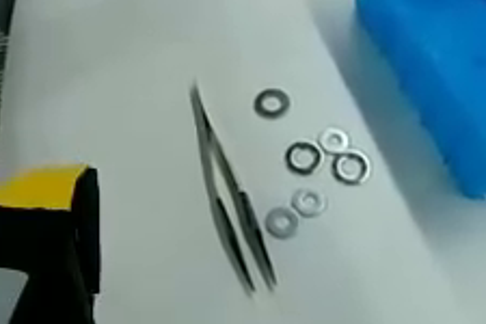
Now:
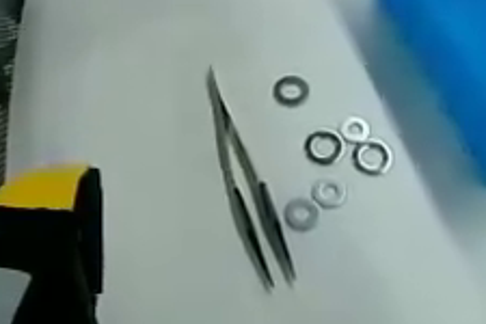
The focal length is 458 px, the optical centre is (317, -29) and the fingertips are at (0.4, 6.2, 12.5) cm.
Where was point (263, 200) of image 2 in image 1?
[244, 208]
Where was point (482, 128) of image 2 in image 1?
[459, 139]
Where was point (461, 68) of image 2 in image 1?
[437, 81]
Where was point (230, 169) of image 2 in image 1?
[212, 179]
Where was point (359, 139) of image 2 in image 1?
[338, 150]
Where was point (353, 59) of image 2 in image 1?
[333, 72]
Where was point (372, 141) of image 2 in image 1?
[351, 152]
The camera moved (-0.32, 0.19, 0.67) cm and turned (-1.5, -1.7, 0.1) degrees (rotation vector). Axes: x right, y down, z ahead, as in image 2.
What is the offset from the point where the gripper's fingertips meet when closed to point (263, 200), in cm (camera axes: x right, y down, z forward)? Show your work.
In image 1: (244, 208)
Lens distortion: too large to triangulate
Depth ≈ 19.0 cm
Right of the camera ≈ -2.5 cm
Down from the camera ≈ 10.5 cm
Offset = (right, down, depth) - fingertips = (-2.5, 10.5, 19.0) - (0.4, 6.2, 12.5) = (-2.9, 4.3, 6.5) cm
If I closed now, would that point be between the fingertips? no
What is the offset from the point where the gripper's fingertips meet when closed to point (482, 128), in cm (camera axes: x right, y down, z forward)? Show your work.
In image 1: (459, 139)
Lens distortion: too large to triangulate
Depth ≈ 18.9 cm
Right of the camera ≈ 7.5 cm
Down from the camera ≈ 7.1 cm
Offset = (right, down, depth) - fingertips = (7.5, 7.1, 18.9) - (0.4, 6.2, 12.5) = (7.1, 0.9, 6.4) cm
If I closed now, would that point be between the fingertips? no
